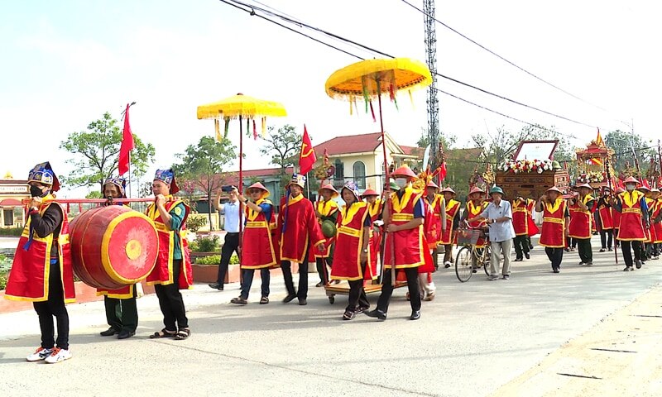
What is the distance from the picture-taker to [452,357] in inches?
213

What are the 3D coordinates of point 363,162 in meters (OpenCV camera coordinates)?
(2.64, -2.90, 48.75)

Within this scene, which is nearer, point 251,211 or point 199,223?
point 251,211

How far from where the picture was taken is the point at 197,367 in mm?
5324

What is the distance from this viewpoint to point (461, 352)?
5.59 metres

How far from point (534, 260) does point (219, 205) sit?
28.4 ft

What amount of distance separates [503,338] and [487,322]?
3.02ft

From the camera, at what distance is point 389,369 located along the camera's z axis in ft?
16.7

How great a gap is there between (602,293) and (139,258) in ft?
21.8

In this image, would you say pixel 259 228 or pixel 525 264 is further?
pixel 525 264

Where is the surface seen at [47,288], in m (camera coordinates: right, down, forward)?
(-2.58, 0.82, 5.50)

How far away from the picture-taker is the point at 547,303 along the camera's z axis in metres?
8.12

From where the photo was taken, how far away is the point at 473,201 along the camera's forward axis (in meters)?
12.9

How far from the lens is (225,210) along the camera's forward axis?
35.5 feet

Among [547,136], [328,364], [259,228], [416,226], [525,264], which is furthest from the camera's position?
[547,136]

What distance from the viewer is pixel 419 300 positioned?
7.45 metres

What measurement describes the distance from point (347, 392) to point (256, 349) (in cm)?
170

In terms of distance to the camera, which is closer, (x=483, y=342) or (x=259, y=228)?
(x=483, y=342)

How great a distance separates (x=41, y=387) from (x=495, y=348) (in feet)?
12.9

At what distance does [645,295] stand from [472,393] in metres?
5.45

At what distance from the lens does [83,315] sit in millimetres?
8031

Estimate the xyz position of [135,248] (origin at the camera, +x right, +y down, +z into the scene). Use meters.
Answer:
(-1.91, 0.49, 5.89)

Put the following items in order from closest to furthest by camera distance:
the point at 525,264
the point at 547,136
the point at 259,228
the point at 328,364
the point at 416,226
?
the point at 328,364, the point at 416,226, the point at 259,228, the point at 525,264, the point at 547,136
